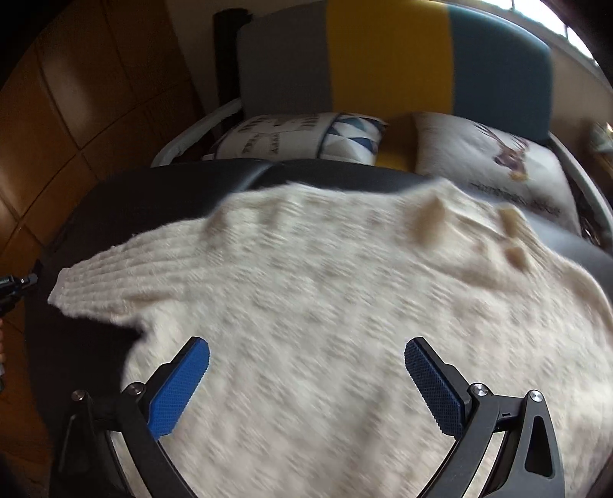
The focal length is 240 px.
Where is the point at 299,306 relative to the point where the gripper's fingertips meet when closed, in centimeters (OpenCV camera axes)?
(-0.7, -0.7, 4.3)

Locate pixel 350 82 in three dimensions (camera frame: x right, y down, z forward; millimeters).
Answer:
(131, -548, 536)

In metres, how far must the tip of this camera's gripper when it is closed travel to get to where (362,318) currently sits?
0.050

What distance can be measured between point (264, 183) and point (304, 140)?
30.4 centimetres

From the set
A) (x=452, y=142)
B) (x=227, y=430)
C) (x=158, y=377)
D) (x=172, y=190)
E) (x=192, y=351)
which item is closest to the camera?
(x=158, y=377)

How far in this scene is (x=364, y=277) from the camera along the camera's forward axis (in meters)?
0.179

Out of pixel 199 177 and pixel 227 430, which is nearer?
pixel 227 430

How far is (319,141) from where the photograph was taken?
495mm

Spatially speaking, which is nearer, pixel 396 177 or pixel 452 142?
pixel 396 177

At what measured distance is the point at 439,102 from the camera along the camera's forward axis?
1.543 ft

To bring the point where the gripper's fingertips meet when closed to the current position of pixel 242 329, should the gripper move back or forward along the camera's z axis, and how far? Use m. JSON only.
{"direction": "forward", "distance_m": 0.038}

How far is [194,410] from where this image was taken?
13.3cm

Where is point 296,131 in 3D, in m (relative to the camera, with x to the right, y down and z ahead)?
(-0.026, -0.343, 0.529)

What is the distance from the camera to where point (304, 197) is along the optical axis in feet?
0.714

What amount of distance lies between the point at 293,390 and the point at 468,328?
13.4cm

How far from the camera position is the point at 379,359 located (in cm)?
14.3

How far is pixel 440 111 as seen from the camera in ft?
1.603

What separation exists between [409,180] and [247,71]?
0.767 meters

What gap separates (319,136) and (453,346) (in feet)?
1.704

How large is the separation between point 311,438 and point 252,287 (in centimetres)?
12.1

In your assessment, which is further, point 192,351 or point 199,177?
point 199,177

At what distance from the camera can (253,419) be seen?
0.129m

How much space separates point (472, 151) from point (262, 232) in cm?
51.2

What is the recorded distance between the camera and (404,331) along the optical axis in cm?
15.1

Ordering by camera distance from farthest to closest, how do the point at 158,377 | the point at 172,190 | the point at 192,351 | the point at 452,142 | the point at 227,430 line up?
the point at 452,142 → the point at 172,190 → the point at 227,430 → the point at 192,351 → the point at 158,377

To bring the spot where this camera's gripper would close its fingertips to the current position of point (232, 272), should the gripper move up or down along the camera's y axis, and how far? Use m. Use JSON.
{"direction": "up", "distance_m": 0.031}

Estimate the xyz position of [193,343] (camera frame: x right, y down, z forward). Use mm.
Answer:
(-54, 37, 100)
